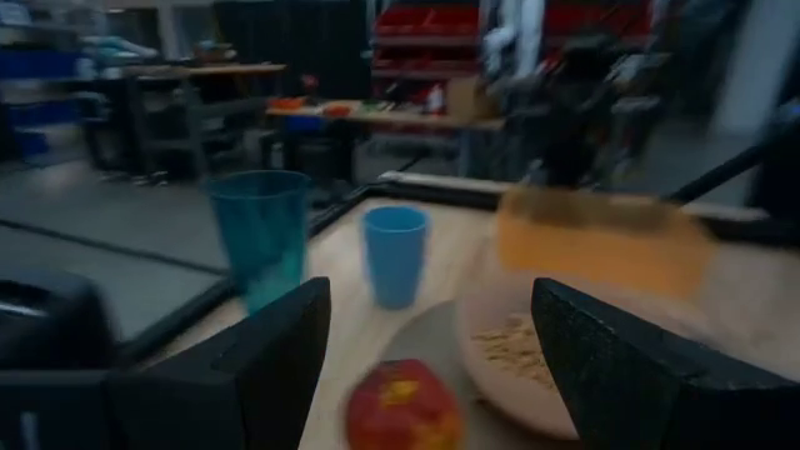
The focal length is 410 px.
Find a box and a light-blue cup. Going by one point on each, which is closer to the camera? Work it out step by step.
Box: pixel (470, 105), depth ≈ 276.1 cm
Light-blue cup: pixel (388, 244), depth ≈ 41.7 cm
Compare the depths: 41.7 < 276.1
Closer to the camera: light-blue cup
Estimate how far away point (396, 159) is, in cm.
468.9
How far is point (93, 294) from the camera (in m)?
0.20
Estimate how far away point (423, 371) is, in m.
0.25
